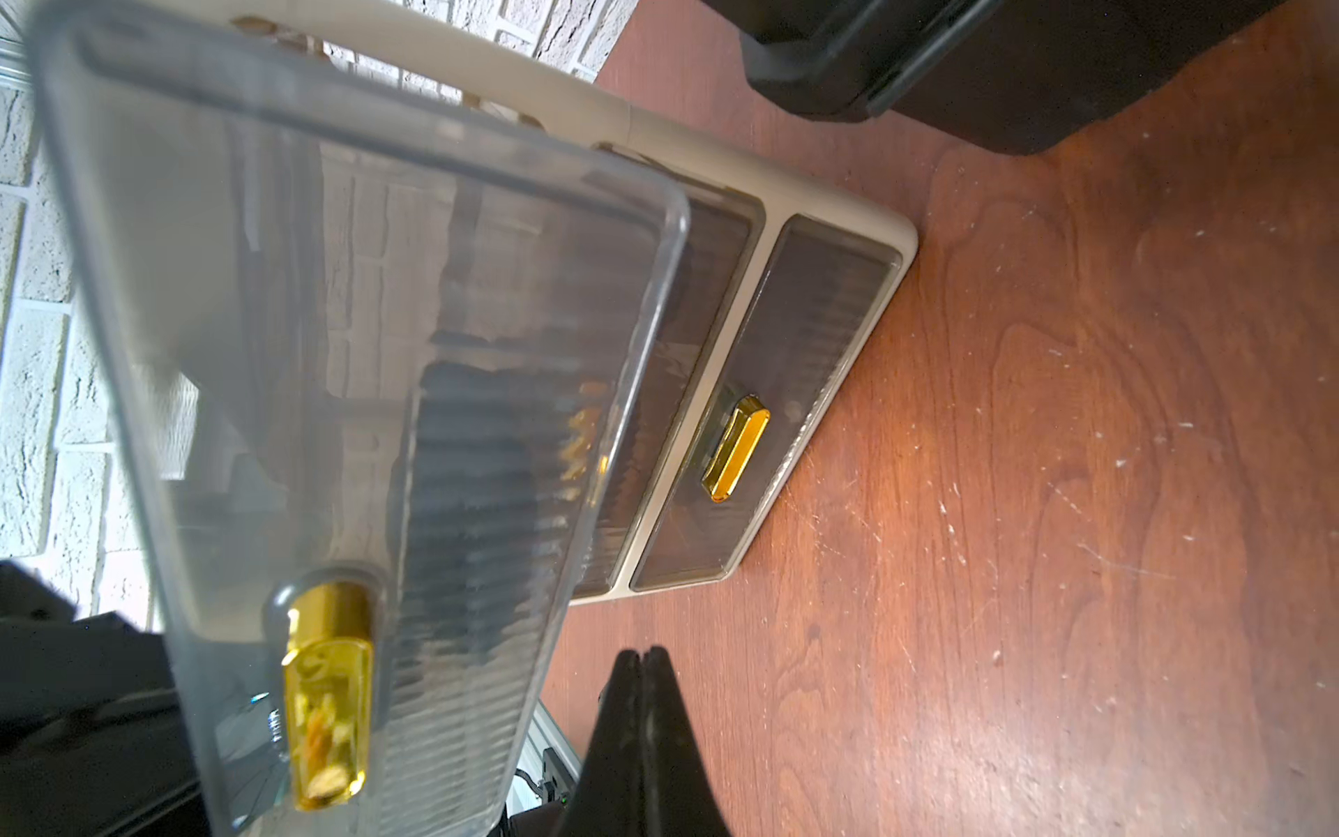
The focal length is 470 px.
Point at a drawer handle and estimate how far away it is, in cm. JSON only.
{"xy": [750, 416], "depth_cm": 19.4}
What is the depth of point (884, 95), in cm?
10.5
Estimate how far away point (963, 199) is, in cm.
18.0
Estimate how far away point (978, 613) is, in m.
0.17
